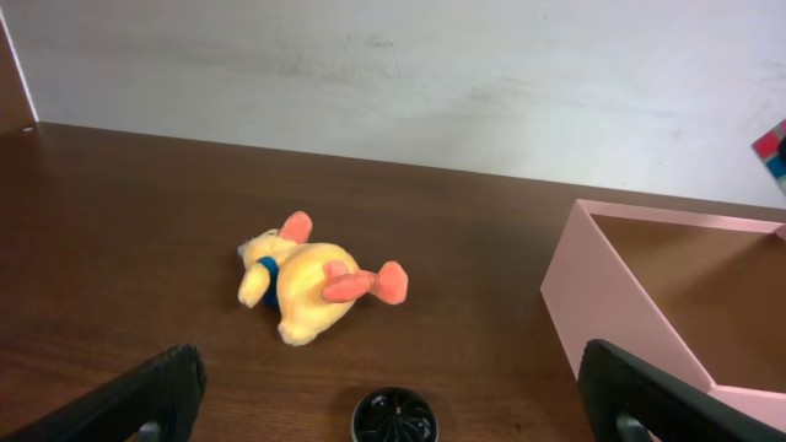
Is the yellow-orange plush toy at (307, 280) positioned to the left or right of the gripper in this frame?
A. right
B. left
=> B.
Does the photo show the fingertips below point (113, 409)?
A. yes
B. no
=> B.
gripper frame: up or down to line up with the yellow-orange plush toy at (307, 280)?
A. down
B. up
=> A.
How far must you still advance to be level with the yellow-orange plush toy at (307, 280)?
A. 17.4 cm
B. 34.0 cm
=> A.
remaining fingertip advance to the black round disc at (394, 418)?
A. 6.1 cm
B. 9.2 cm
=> B.
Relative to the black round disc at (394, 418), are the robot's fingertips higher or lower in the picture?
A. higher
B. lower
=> A.
